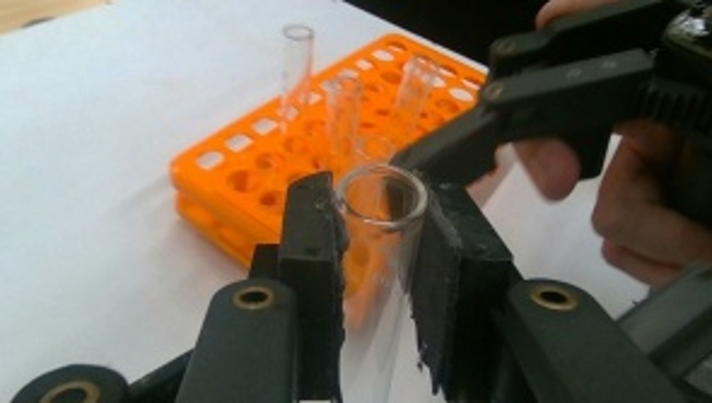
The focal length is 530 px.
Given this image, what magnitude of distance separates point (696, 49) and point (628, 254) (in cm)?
8.7

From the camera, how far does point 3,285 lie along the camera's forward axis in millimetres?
250

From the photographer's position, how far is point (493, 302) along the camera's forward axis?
0.266 feet

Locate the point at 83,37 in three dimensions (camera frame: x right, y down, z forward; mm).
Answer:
(-226, -136, 420)

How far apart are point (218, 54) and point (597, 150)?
34.5 cm

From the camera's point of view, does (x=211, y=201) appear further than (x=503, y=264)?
Yes

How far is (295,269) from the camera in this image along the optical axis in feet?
0.26

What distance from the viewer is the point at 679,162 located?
0.19 metres

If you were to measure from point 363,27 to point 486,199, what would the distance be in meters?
0.24

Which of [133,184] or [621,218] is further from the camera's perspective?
[133,184]

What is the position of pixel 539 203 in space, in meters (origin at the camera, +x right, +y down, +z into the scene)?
(0.131, 0.002, 0.385)

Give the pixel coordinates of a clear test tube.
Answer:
(375, 293)

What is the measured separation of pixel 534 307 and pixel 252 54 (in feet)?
1.39

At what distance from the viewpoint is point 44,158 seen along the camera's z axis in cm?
31.7

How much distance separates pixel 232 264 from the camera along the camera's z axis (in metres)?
0.29

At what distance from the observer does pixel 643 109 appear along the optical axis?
158 mm

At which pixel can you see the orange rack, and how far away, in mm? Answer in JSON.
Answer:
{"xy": [254, 167], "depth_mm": 280}

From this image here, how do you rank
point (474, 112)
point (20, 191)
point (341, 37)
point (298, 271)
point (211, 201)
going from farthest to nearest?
point (341, 37)
point (20, 191)
point (211, 201)
point (474, 112)
point (298, 271)

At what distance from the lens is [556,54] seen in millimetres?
182
